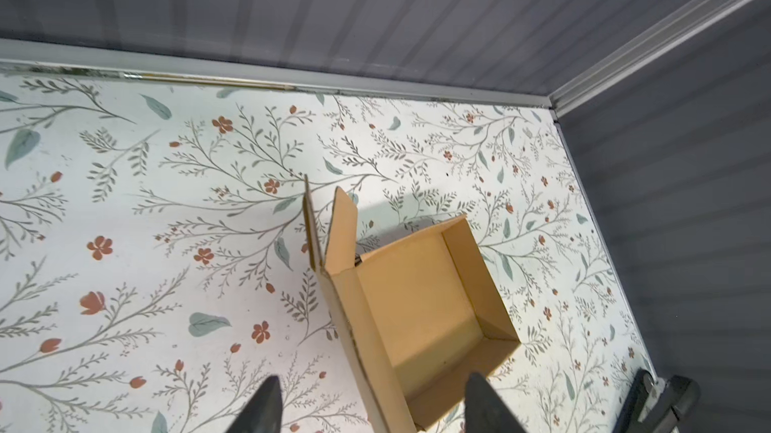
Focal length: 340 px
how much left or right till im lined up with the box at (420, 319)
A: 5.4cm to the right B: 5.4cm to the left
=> A
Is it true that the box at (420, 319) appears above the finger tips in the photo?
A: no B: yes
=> B
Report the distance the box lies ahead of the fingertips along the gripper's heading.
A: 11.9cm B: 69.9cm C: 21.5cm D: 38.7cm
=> C
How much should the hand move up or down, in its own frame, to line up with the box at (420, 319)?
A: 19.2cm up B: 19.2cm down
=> B
